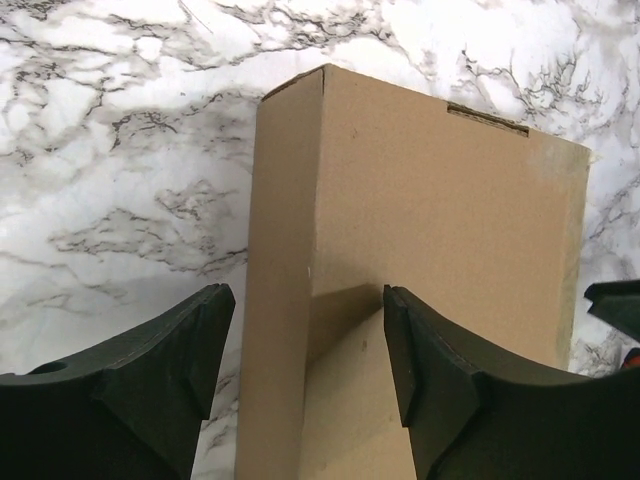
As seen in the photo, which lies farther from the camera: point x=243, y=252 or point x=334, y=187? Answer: point x=243, y=252
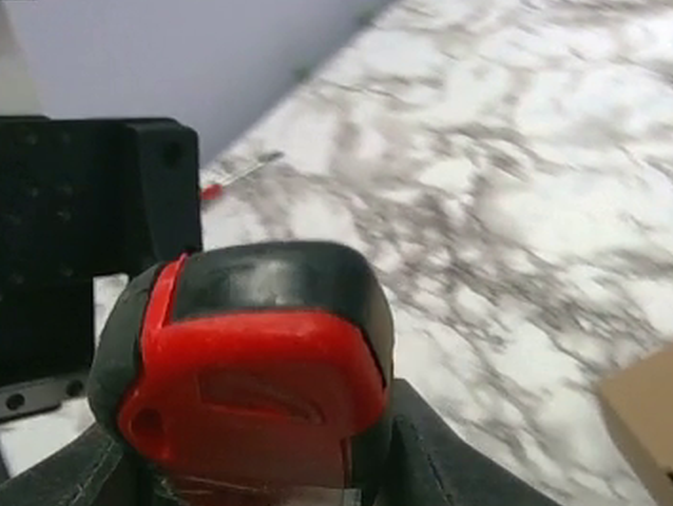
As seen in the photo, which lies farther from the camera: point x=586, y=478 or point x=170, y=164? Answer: point x=586, y=478
